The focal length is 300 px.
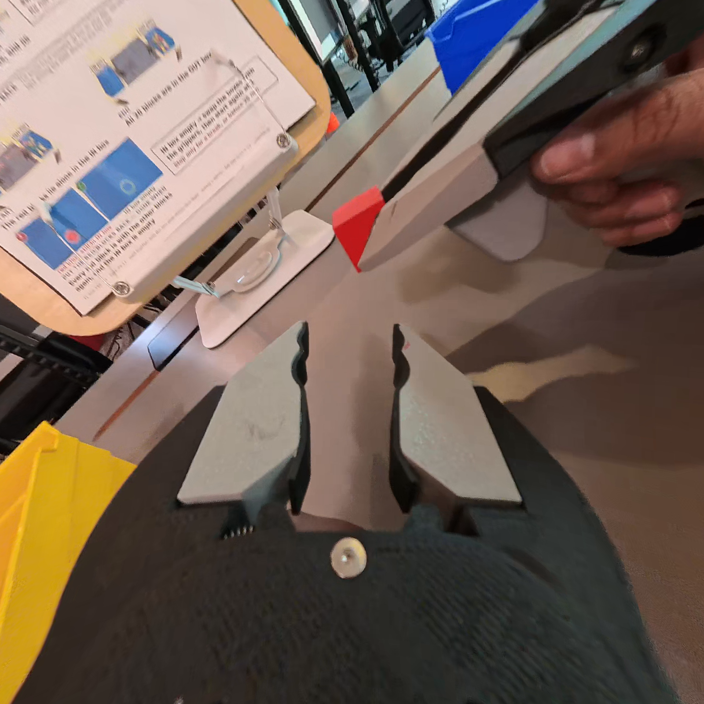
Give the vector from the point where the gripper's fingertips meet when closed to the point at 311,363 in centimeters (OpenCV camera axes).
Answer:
(-3.6, 2.4, 11.2)

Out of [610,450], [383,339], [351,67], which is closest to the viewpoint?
[610,450]

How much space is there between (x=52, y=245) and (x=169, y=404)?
0.611ft

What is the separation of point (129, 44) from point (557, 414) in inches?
16.29

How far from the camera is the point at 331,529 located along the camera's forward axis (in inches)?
6.95

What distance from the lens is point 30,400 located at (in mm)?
1517

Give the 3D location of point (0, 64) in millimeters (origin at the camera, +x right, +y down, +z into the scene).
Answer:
(-271, -222, 228)

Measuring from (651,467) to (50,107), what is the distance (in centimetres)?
45.6

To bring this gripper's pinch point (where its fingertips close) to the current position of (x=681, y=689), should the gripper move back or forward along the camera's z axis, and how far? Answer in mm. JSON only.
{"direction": "back", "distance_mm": 59}

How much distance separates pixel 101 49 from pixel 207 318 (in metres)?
0.27

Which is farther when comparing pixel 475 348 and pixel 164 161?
pixel 164 161

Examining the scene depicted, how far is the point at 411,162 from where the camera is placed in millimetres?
136

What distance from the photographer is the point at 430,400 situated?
0.09 meters

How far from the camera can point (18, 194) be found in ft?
0.79

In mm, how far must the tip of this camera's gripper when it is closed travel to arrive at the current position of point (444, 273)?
129

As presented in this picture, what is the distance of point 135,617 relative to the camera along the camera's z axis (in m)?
0.04

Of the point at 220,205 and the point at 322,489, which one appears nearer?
the point at 322,489

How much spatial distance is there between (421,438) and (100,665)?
0.216ft

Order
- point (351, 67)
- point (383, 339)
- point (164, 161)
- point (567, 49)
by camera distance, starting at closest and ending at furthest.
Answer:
point (567, 49) → point (383, 339) → point (164, 161) → point (351, 67)

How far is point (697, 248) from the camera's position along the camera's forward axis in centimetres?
16.0

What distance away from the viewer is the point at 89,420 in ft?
1.45

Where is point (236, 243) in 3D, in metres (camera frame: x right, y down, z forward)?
(-0.213, -0.200, 0.544)

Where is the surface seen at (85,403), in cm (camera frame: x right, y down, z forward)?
(-44.1, 8.5, 48.9)

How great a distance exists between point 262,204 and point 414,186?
2.39 m

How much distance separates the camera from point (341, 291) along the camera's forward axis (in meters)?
0.30

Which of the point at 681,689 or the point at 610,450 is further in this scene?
the point at 610,450

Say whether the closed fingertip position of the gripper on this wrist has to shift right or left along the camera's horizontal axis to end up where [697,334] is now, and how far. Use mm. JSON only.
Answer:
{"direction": "right", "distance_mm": 164}
